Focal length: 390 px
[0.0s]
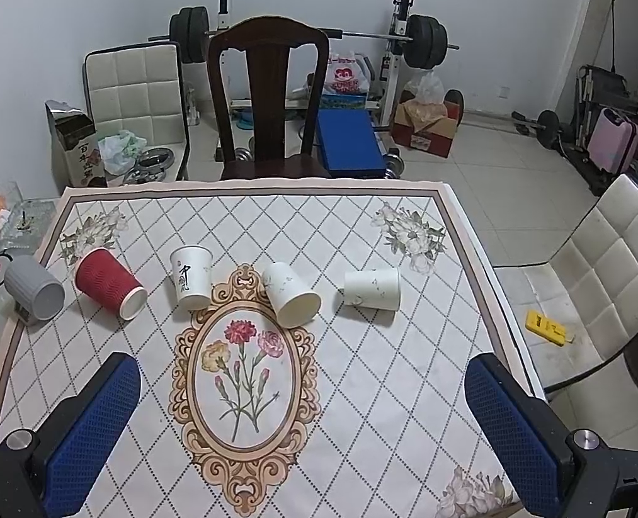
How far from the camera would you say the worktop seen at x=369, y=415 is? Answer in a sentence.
Along the camera's viewing axis, the worktop seen at x=369, y=415 is 1.7 feet out.

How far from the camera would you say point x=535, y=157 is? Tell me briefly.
Point x=535, y=157 has a depth from the camera of 8.1 feet.

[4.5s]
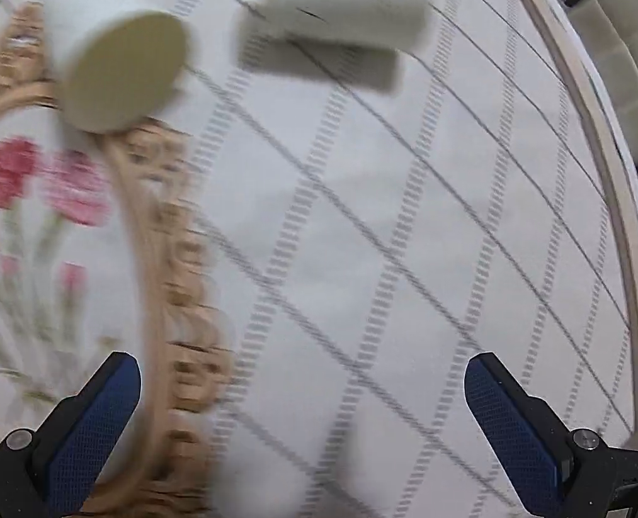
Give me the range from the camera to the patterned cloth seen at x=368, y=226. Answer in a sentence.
The estimated depth of the patterned cloth seen at x=368, y=226 from the camera is 0.7 feet.

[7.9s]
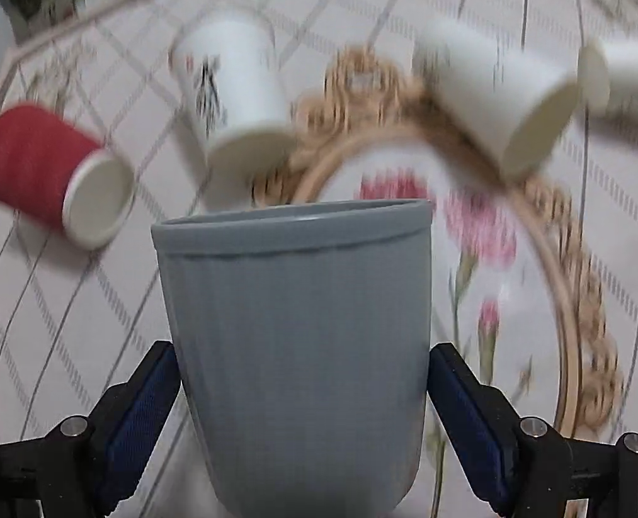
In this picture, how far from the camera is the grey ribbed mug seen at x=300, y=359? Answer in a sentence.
The depth at the grey ribbed mug seen at x=300, y=359 is 0.3 feet.

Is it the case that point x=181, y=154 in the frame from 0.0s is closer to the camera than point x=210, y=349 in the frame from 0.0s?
No

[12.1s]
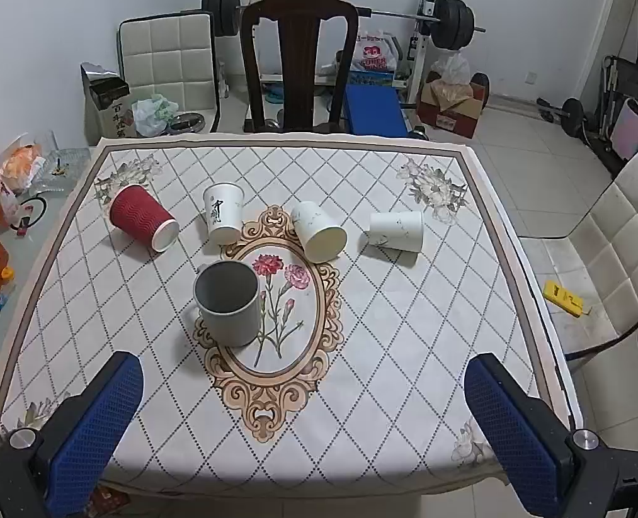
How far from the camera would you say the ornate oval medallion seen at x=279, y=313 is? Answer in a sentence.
In camera coordinates, the ornate oval medallion seen at x=279, y=313 has a depth of 1.9 feet.

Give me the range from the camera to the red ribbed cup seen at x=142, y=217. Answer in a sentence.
In this image, the depth of the red ribbed cup seen at x=142, y=217 is roughly 1.9 feet.

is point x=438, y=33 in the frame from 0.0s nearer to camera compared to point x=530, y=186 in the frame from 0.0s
Yes

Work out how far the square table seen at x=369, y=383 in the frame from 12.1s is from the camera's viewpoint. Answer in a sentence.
The square table seen at x=369, y=383 in the frame from 12.1s lies at roughly 1.7 feet from the camera.

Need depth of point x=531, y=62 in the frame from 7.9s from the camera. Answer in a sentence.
The range from the camera to point x=531, y=62 in the frame from 7.9s is 0.5 feet.

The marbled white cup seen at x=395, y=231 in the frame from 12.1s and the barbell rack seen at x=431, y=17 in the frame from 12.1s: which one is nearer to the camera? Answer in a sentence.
Looking at the marbled white cup seen at x=395, y=231 in the frame from 12.1s and the barbell rack seen at x=431, y=17 in the frame from 12.1s, the camera sits closer to the marbled white cup.

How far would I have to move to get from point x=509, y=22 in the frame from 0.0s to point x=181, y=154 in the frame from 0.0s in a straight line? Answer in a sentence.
In the real scene, point x=509, y=22 in the frame from 0.0s and point x=181, y=154 in the frame from 0.0s are separated by 7.7 feet, point to point.

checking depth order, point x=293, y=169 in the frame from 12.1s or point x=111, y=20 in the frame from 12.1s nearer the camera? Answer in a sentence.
Weighing point x=293, y=169 in the frame from 12.1s against point x=111, y=20 in the frame from 12.1s for camera distance, the nearer is point x=293, y=169 in the frame from 12.1s.

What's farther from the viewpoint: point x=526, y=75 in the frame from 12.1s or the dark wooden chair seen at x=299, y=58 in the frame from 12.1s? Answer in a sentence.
Of point x=526, y=75 in the frame from 12.1s and the dark wooden chair seen at x=299, y=58 in the frame from 12.1s, the camera is farther from point x=526, y=75 in the frame from 12.1s.

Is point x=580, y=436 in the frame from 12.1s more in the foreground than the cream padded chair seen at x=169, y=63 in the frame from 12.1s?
Yes

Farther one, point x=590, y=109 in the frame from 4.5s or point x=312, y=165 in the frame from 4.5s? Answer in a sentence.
When point x=590, y=109 in the frame from 4.5s and point x=312, y=165 in the frame from 4.5s are compared by camera distance, the farther is point x=590, y=109 in the frame from 4.5s.

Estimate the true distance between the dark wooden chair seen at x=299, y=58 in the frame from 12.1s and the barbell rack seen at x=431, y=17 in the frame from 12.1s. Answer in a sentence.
A straight line from the dark wooden chair seen at x=299, y=58 in the frame from 12.1s to the barbell rack seen at x=431, y=17 in the frame from 12.1s would be 3.6 feet long.

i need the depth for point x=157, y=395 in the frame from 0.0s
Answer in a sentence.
The distance from the camera to point x=157, y=395 in the frame from 0.0s is 1.6 feet.

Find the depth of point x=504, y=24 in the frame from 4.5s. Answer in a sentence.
Point x=504, y=24 in the frame from 4.5s has a depth from the camera of 0.8 feet.

